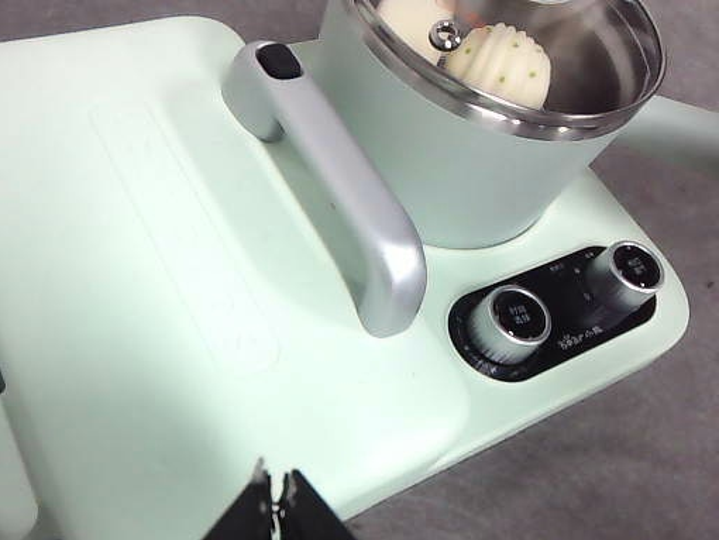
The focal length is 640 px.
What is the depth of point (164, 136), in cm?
28.9
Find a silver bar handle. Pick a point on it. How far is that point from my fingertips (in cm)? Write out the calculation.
Where the fingertips would meet: at (283, 492), depth ~ 12.3 cm
Silver bar handle: at (272, 95), depth ~ 26.6 cm
Forward = object depth - fingertip depth = 26.6 - 12.3 = 14.3 cm
Right of the fingertips ~ -0.4 cm
Down from the fingertips ~ -13.1 cm
Total distance = sqrt(forward**2 + right**2 + down**2) = sqrt(14.3**2 + (-0.4)**2 + (-13.1)**2) = 19.4 cm
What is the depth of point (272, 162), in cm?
29.3
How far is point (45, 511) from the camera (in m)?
0.209
